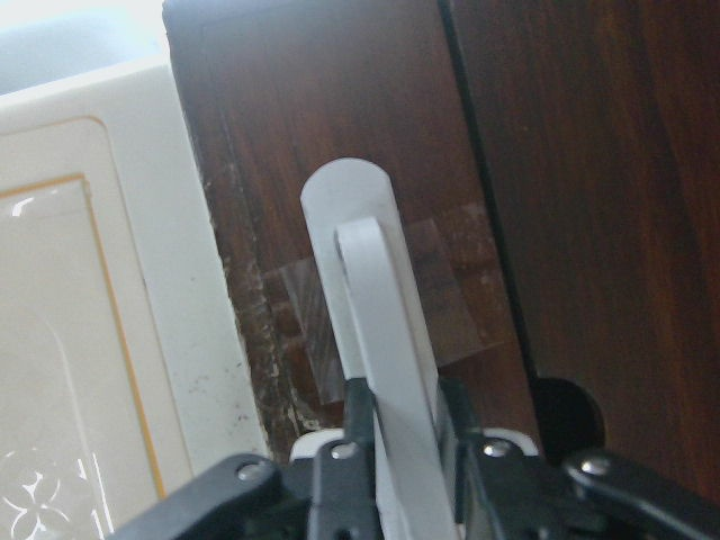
Euclidean distance the white bar at (370, 294) to pixel (557, 417): 8.4 centimetres
distance from pixel (186, 518) to pixel (647, 318): 15.5 centimetres
dist pixel (370, 109) to pixel (371, 305): 7.0 centimetres
